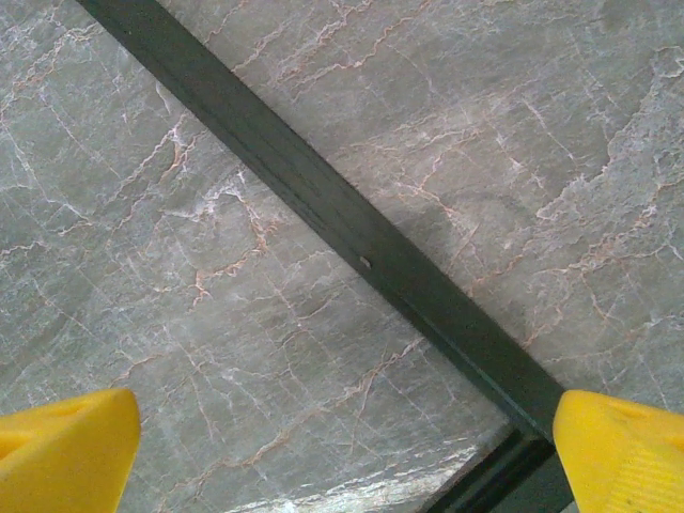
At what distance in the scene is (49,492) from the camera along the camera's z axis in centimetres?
6.7

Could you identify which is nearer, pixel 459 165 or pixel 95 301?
pixel 459 165

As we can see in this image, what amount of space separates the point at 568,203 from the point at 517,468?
0.095m

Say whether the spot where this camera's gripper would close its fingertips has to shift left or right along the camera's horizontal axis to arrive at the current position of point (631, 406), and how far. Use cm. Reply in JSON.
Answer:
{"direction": "right", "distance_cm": 5.5}

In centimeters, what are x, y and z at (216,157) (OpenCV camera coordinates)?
(-5.0, -3.7, 16.1)

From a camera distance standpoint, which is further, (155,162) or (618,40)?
(155,162)

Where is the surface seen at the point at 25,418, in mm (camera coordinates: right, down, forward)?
(-58, 30, 75)

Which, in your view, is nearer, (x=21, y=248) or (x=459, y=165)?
(x=459, y=165)

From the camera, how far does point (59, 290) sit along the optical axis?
0.566 feet

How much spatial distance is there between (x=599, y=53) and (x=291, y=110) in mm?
108

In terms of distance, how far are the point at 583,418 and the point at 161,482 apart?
161 millimetres

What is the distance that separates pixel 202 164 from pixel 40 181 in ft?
0.239

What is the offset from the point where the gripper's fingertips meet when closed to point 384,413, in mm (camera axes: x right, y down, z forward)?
(14, 24, 61)

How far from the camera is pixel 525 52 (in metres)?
0.144

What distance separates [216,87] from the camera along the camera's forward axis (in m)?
0.158

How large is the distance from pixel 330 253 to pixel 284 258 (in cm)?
1.8

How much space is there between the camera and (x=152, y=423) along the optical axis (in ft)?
0.551

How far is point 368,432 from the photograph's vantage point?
0.155m

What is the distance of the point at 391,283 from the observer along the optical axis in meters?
0.148

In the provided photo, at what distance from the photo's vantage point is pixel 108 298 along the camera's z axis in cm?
16.9

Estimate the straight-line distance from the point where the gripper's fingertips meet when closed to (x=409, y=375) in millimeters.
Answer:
64

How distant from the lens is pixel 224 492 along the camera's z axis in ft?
0.539

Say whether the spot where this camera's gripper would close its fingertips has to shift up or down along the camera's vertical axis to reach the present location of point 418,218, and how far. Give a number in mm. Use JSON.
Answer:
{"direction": "up", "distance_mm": 48}

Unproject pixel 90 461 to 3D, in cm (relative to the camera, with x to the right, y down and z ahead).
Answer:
(-4.8, 3.9, 7.7)
